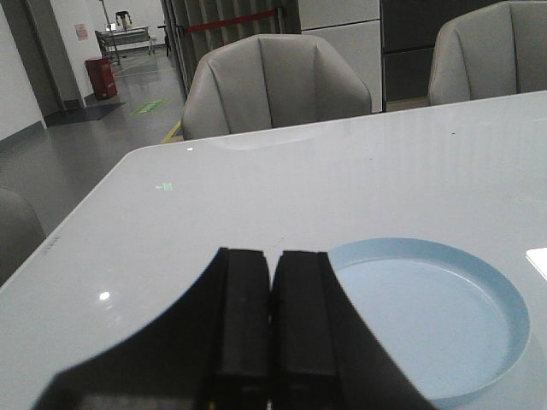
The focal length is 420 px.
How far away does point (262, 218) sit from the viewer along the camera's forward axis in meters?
0.538

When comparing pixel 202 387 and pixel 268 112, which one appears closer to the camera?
pixel 202 387

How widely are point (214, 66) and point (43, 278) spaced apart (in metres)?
0.747

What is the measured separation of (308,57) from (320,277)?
3.494ft

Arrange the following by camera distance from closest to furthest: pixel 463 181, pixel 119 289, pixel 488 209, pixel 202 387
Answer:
1. pixel 202 387
2. pixel 119 289
3. pixel 488 209
4. pixel 463 181

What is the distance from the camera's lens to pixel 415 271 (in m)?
0.400

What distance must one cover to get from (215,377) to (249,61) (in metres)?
1.111

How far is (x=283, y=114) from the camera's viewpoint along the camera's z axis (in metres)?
1.138

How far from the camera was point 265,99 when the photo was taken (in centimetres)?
113.9

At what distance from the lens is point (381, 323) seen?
34.4cm

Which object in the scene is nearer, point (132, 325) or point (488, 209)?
point (132, 325)

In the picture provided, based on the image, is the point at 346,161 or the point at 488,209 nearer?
the point at 488,209

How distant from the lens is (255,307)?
89 millimetres

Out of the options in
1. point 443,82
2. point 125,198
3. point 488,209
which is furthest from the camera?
point 443,82

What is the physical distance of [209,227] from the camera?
1.764ft

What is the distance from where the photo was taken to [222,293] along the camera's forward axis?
3.66 inches

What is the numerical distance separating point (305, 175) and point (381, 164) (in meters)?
0.117

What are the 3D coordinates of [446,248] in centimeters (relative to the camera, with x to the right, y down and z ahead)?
(16.1, 5.8, 39.5)

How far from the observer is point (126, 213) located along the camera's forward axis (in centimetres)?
61.0

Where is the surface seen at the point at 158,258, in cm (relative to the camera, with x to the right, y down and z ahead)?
(-13.4, 8.4, 48.7)

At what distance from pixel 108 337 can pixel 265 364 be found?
0.352 m

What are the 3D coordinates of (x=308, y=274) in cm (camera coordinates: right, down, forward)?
(0.8, 2.1, 10.1)

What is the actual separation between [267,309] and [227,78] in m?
1.064
